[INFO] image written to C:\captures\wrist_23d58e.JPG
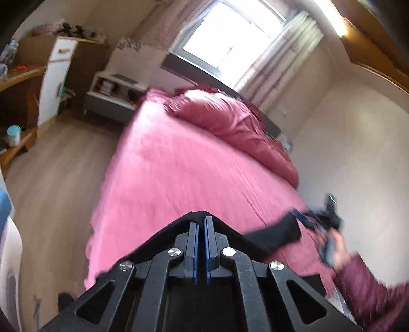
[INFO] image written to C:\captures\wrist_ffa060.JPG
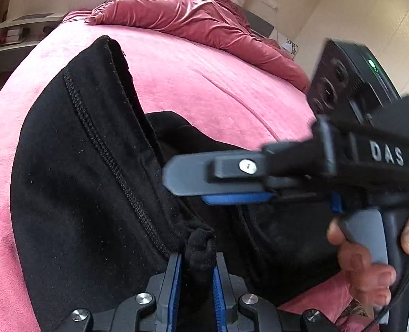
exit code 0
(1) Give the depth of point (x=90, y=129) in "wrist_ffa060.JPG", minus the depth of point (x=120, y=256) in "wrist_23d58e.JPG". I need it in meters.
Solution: -0.102
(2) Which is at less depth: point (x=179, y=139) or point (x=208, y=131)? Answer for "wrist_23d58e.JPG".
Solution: point (x=179, y=139)
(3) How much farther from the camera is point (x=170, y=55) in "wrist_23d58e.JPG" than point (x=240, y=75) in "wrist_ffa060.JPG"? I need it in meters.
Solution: 0.495
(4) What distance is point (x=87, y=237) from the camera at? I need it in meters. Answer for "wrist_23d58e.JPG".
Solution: 0.573
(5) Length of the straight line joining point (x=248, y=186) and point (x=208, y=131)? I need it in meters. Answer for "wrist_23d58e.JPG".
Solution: 0.558
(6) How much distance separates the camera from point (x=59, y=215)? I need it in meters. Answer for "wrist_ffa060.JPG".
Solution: 0.126
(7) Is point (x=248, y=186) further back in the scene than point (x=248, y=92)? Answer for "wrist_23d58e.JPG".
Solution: No
